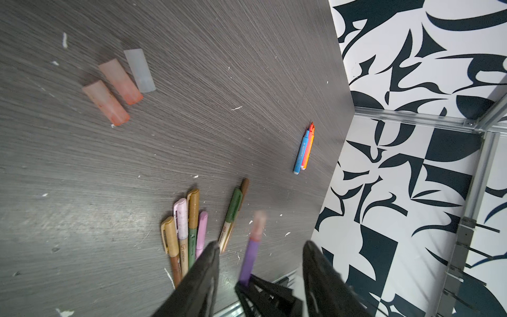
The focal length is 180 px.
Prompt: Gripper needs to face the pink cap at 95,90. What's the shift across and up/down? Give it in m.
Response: 0.137 m to the left, 0.064 m up.

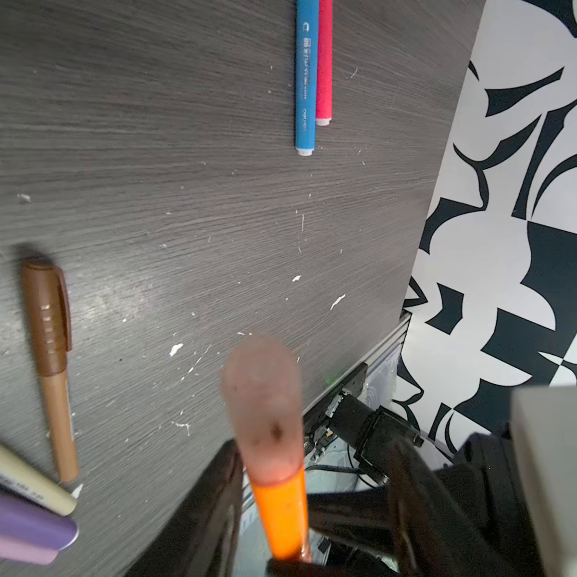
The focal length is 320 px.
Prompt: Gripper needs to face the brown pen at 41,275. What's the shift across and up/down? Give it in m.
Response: 0.126 m to the left, 0.021 m up.

